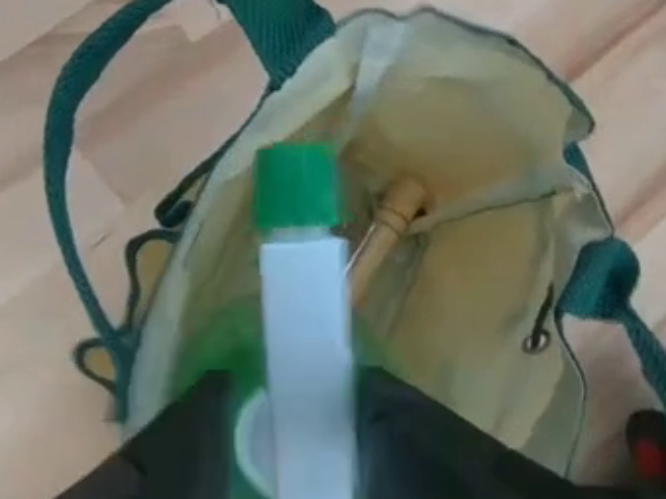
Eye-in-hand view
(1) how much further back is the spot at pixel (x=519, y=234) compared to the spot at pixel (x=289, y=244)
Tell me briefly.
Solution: Just about 152 mm.
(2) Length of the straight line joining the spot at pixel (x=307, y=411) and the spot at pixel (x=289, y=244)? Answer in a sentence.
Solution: The distance is about 27 mm.
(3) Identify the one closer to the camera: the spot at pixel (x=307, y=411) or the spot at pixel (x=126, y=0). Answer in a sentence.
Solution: That's the spot at pixel (x=307, y=411).
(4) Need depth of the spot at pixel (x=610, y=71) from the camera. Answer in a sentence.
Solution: It's roughly 397 mm from the lens.
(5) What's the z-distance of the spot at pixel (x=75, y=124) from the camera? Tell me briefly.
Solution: 296 mm, roughly.
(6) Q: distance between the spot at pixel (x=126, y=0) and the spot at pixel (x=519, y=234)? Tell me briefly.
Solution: Estimated: 219 mm.
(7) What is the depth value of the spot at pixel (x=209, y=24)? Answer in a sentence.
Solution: It's roughly 325 mm from the lens.
